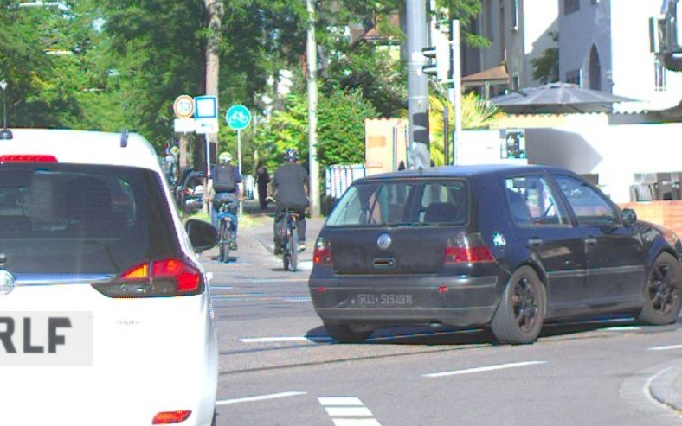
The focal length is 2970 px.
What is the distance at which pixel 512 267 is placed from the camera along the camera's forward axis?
22293 millimetres

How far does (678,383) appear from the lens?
19.1 meters

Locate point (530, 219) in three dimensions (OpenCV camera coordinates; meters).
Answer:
(1.44, 0.05, 22.56)

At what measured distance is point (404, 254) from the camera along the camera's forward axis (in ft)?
73.5

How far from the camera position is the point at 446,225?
2236 cm

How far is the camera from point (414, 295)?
73.6 ft

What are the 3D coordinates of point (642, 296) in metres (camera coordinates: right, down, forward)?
(2.41, 0.67, 23.85)

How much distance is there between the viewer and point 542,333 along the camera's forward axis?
22618 mm

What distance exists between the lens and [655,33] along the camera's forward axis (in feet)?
225

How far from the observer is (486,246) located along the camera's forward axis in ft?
73.2

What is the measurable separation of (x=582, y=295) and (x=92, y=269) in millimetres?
11935

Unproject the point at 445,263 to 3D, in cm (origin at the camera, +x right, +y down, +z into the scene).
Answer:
(78, 38, 2219)

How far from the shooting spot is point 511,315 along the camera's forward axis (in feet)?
73.3
